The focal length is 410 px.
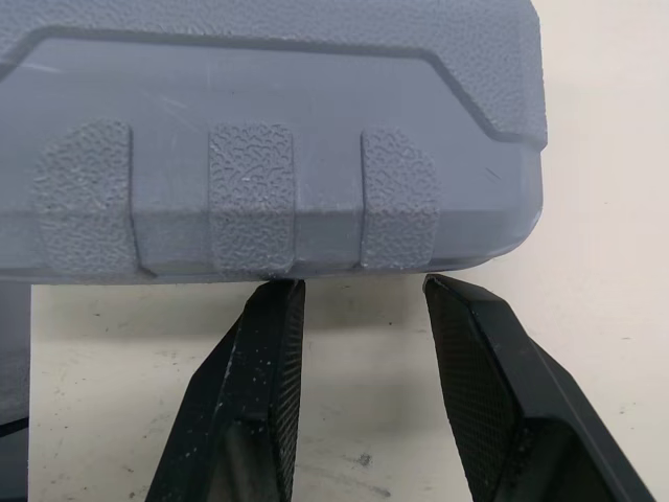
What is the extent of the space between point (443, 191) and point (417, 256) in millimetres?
12

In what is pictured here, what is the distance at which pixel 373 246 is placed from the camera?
7.1 cm

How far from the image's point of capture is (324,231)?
0.068 m

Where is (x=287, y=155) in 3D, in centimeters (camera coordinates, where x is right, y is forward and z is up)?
(-0.8, 6.6, 1.6)

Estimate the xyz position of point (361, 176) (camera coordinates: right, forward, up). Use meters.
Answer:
(0.004, 0.067, 0.013)

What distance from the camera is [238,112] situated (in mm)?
66

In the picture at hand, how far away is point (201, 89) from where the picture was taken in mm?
66

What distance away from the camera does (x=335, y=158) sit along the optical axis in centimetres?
6.7

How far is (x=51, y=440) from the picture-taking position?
0.103 metres

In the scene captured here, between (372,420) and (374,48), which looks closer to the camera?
(374,48)

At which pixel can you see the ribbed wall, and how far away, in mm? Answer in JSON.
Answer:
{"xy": [252, 188], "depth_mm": 65}

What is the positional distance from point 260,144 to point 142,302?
0.212 ft

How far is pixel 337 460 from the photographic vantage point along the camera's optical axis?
0.351ft

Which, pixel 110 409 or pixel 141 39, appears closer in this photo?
pixel 141 39

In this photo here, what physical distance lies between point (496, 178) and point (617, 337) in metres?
0.086

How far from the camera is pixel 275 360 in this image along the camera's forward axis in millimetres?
63
